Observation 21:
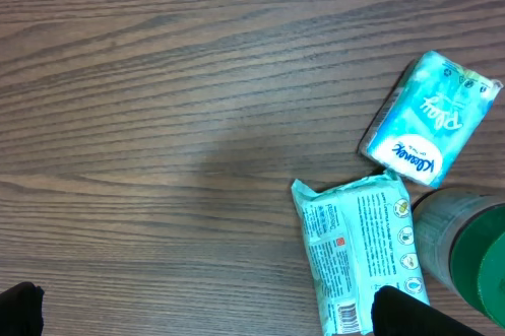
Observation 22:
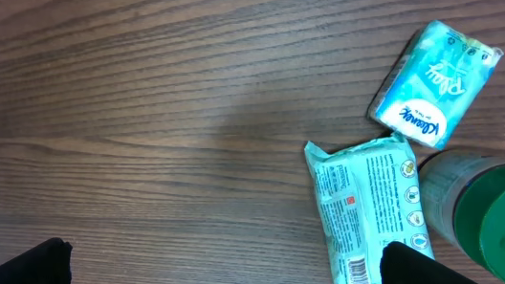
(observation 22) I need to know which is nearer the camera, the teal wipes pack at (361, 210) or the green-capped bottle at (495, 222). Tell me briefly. It's the green-capped bottle.
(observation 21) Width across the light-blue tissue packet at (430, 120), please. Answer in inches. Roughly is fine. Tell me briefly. It measures about 2 in.
